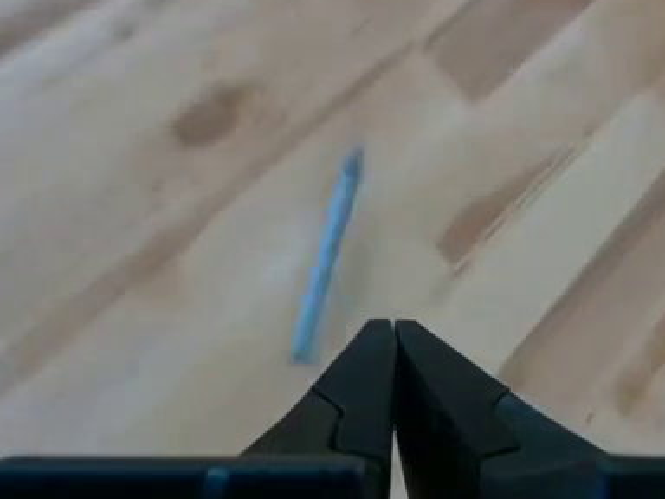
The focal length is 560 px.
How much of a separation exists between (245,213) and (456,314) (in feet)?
0.315

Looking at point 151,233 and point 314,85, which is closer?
point 151,233

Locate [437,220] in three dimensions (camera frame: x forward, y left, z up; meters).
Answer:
(0.241, -0.045, 0.012)

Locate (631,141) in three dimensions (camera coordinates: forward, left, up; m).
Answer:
(0.278, -0.152, 0.055)

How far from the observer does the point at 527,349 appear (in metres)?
0.237

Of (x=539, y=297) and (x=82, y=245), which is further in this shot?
(x=539, y=297)

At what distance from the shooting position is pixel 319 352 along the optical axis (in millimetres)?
215

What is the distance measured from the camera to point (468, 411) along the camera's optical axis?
68 mm

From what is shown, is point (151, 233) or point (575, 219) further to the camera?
point (575, 219)

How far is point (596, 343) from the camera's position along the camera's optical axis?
246 mm

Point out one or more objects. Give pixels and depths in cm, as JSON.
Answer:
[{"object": "grey pen", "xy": [328, 259], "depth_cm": 22.5}]

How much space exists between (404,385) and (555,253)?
190mm

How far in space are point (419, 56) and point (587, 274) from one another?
127mm

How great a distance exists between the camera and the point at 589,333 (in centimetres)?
24.7

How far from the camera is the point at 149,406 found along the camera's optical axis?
0.646ft

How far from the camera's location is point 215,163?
8.79 inches

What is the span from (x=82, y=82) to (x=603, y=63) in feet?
0.817

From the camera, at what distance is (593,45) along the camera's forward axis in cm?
28.7
